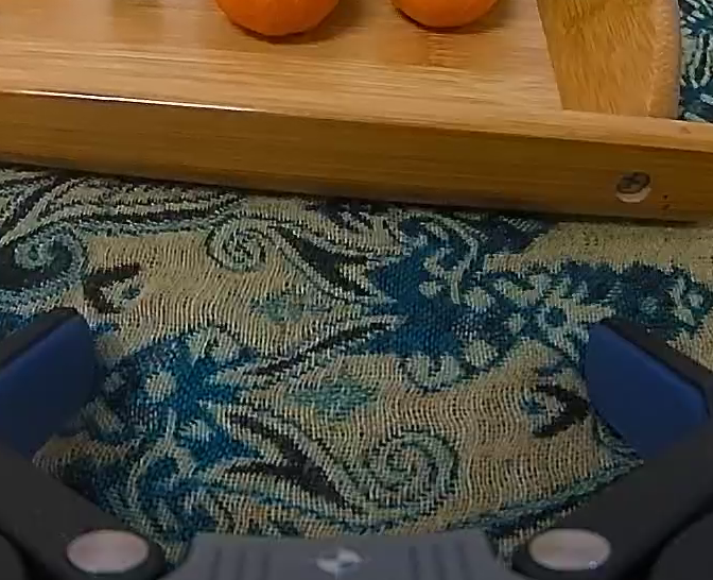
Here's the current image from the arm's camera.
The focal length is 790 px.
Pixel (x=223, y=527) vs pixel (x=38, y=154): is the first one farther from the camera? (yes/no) no
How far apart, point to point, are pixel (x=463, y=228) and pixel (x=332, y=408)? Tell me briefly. Roughly 5.8 centimetres in a straight line.
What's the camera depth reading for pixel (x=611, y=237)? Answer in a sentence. It's about 18.2 centimetres away.
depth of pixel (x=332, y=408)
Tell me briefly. 15.0 centimetres.
